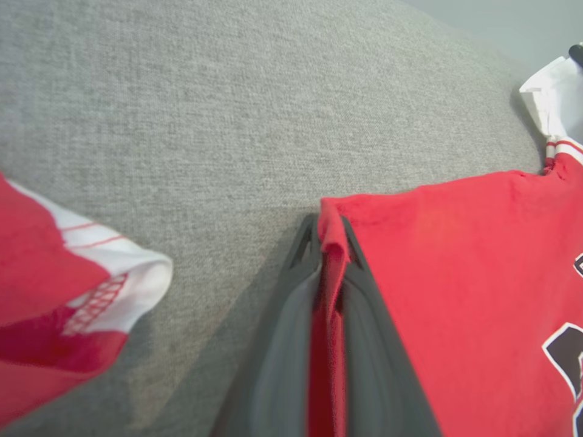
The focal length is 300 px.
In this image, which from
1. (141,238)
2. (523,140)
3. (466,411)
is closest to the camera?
(141,238)

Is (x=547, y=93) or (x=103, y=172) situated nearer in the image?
(x=103, y=172)

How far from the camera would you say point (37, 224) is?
0.213 feet

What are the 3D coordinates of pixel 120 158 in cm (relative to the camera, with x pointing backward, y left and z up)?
(-9.1, 5.1, 1.8)

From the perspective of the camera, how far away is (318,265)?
0.274 feet

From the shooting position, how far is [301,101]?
0.130 m

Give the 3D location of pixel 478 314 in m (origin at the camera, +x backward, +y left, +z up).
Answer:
(-0.131, -0.086, -0.044)

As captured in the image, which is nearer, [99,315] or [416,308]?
[99,315]

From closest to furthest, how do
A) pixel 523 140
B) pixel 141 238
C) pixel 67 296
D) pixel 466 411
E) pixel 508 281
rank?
pixel 67 296 → pixel 141 238 → pixel 466 411 → pixel 508 281 → pixel 523 140

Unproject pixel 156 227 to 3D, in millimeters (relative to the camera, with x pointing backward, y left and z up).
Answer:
(-89, 39, -2)

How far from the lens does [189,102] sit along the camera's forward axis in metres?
0.106

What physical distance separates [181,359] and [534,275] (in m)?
0.186

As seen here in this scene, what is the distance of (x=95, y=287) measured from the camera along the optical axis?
73 mm

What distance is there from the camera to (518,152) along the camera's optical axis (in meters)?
0.215

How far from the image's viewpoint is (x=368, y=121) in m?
0.146

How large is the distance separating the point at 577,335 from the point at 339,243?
0.614 feet

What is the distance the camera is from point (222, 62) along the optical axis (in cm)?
11.8

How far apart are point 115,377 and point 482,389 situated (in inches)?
5.29

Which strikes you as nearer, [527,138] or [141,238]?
[141,238]

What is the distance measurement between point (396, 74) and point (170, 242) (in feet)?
0.524

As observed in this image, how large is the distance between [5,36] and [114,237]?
73 millimetres

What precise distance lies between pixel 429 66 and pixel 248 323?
0.669 feet

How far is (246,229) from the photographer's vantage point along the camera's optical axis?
10.1 cm
